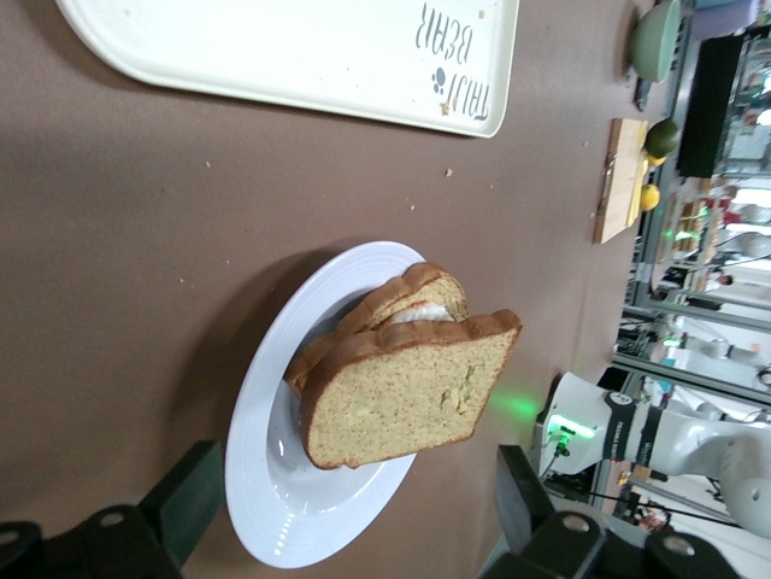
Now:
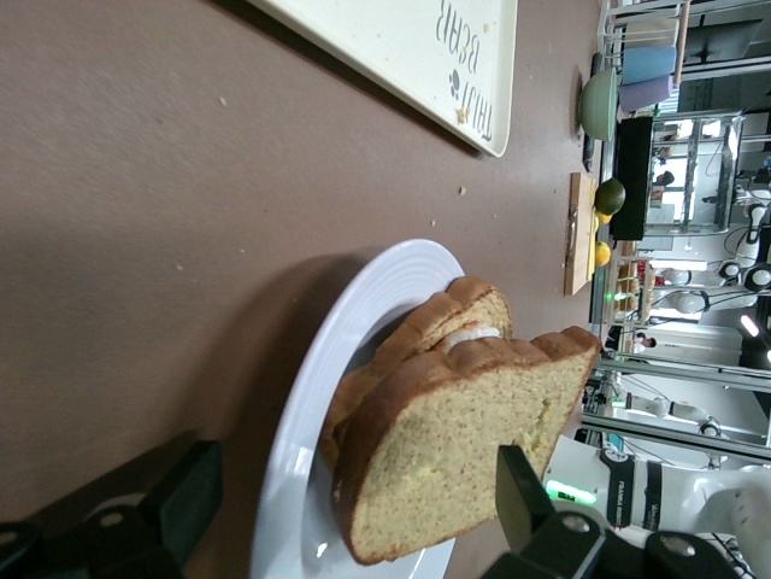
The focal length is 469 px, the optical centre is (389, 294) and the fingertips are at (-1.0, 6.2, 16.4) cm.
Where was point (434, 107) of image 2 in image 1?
[411, 110]
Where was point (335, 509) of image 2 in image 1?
[299, 431]
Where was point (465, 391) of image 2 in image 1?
[389, 361]
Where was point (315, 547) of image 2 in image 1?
[292, 451]
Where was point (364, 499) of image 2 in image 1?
[315, 428]
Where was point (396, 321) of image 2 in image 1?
[358, 299]
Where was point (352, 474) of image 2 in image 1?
[305, 411]
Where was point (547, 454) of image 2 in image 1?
[480, 403]
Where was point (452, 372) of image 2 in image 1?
[378, 348]
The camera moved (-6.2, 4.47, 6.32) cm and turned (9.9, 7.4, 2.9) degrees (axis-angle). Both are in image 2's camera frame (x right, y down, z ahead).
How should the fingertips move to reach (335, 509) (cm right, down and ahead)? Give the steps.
Same point in image 1: (299, 431)
Lens distortion: small
Corrected for the turn = (299, 431) rotated by (-9.9, -7.4, -2.9) degrees = (235, 538)
Disparity in x = 235 - 335 = -100 px
Pixels from centre = 235 - 389 = -154 px
Depth = (focal length * move right - pixels from centre * move ahead) / disparity = (469 * (-6.2) - (-154) * 6.32) / (-100) = (-2907.8 - (-973.28)) / (-100) = -1934.52 / (-100) = 19.3 cm
Right of the camera = (x - centre x) * depth / focal length = (335 - 389) * 19.3 / 469 = -2.2 cm
Down from the camera = (y - centre y) * depth / focal length = (509 - 294) * 19.3 / 469 = 8.8 cm
Offset = (right, down, depth) - fingertips = (-2.2, 8.8, 19.3) - (-1.0, 6.2, 16.4) = (-1.2, 2.6, 2.9) cm
Between the fingers? no
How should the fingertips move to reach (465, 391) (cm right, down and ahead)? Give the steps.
Same point in image 1: (389, 361)
Lens distortion: small
Corrected for the turn = (389, 361) rotated by (-9.9, -7.4, -2.9) degrees = (332, 449)
Disparity in x = 332 - 465 = -133 px
Pixels from centre = 332 - 389 = -57 px
Depth = (focal length * move right - pixels from centre * move ahead) / disparity = (469 * (-6.2) - (-57) * 6.32) / (-133) = (-2907.8 - (-360.24)) / (-133) = -2547.56 / (-133) = 19.2 cm
Right of the camera = (x - centre x) * depth / focal length = (465 - 389) * 19.2 / 469 = 3.1 cm
Down from the camera = (y - centre y) * depth / focal length = (391 - 294) * 19.2 / 469 = 4.0 cm
Offset = (right, down, depth) - fingertips = (3.1, 4.0, 19.2) - (-1.0, 6.2, 16.4) = (4.1, -2.2, 2.8) cm
Between the fingers? no
